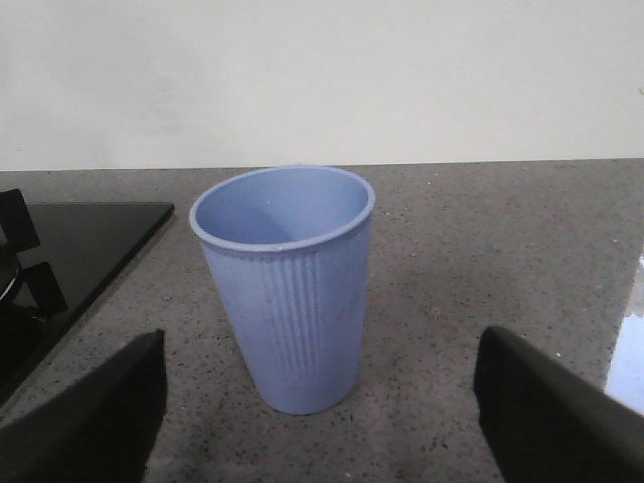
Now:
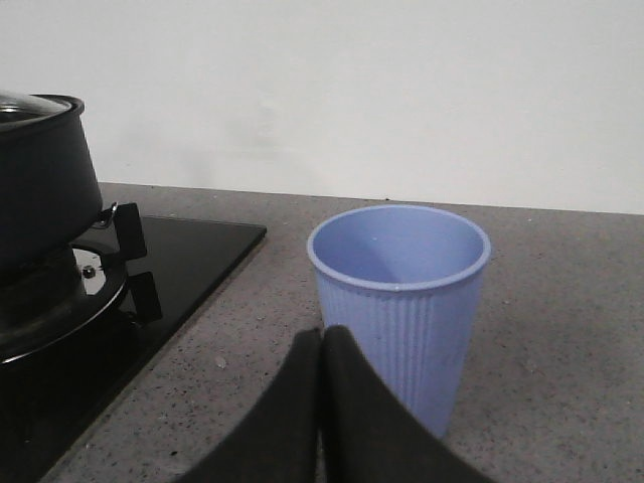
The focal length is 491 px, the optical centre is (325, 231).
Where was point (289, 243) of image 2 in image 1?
hidden
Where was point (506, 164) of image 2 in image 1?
[411, 121]
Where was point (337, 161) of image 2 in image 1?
[245, 130]
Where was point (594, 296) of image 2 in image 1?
[493, 240]
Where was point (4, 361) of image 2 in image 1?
out of view
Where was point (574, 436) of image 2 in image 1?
[473, 373]
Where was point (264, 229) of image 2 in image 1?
[170, 207]
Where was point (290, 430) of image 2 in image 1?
on the gripper
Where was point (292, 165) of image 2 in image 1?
[198, 137]
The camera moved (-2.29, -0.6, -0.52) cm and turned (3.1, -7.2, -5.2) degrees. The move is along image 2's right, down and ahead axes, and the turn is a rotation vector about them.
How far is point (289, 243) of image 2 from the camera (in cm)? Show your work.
Match in image 1: hidden, so can't triangulate
Depth by eye: about 46.6 cm
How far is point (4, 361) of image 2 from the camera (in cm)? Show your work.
Match in image 1: out of view, so can't triangulate
Depth by eye: about 31.9 cm
